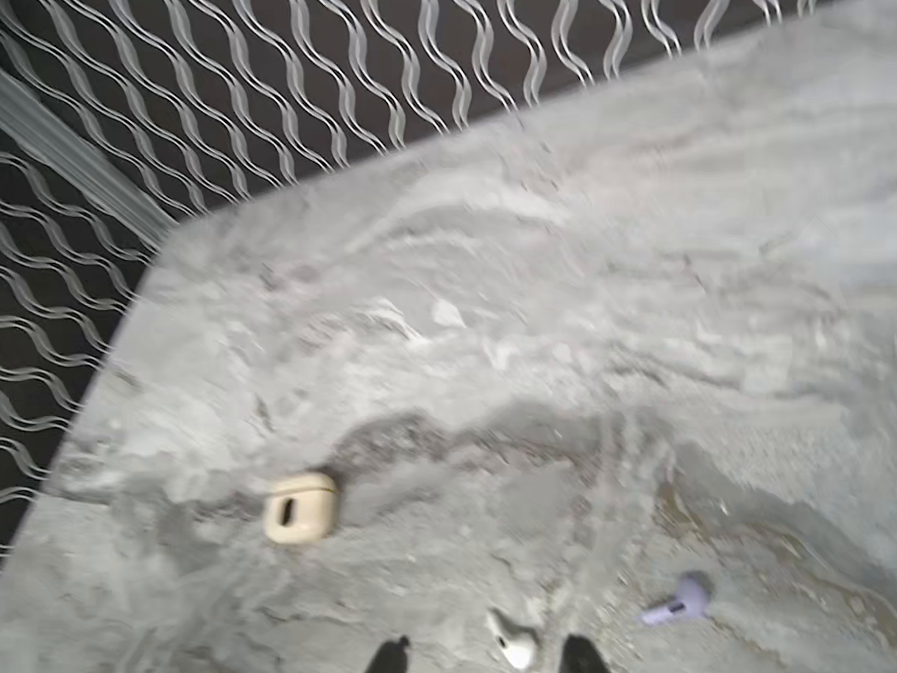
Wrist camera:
Using column numbers that increase to the right, is the column of the white earbud @ x=513, y=642 the smaller number compared with the lavender earbud @ x=683, y=601?
Answer:
yes
Is the lavender earbud @ x=683, y=601 lost if only the left half of the frame is kept?
Answer:
yes
If the image were rotated by four quarter turns, would the cream case @ x=300, y=509 sit on the right or left?
Answer:
left
Is it true that the cream case @ x=300, y=509 is anywhere but the right half of the image?
Answer:
yes
